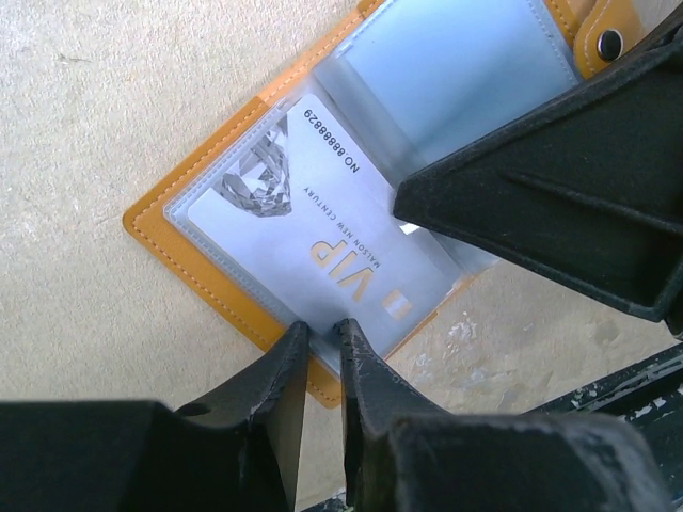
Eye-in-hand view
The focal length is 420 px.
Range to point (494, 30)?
14 cm

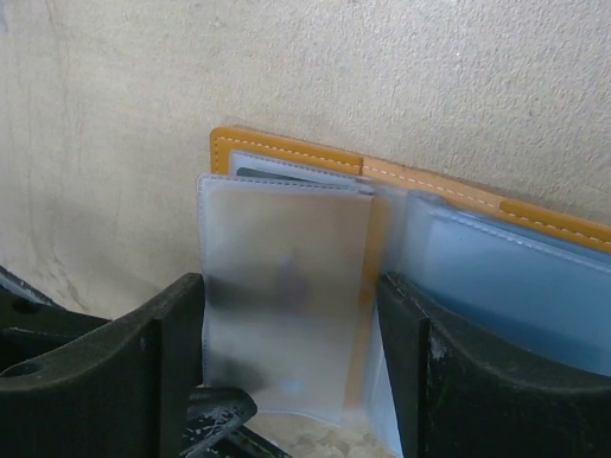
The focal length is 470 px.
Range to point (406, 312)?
12 cm

